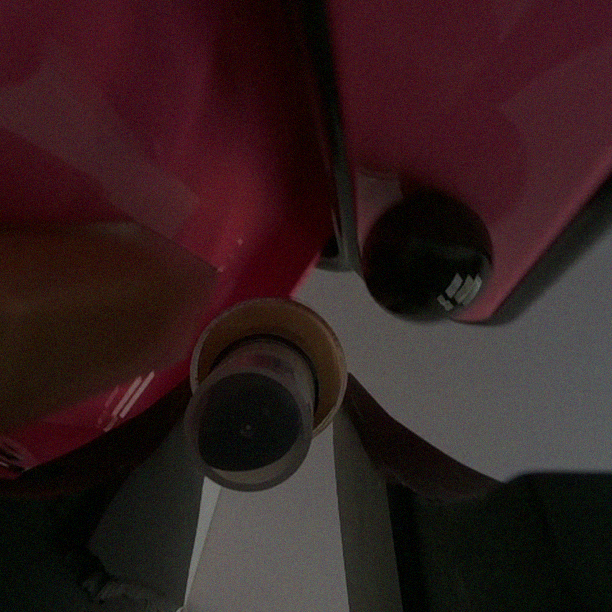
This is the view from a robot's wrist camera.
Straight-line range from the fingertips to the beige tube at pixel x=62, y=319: 2.7 inches.
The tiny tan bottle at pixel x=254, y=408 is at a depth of 3.3 inches.
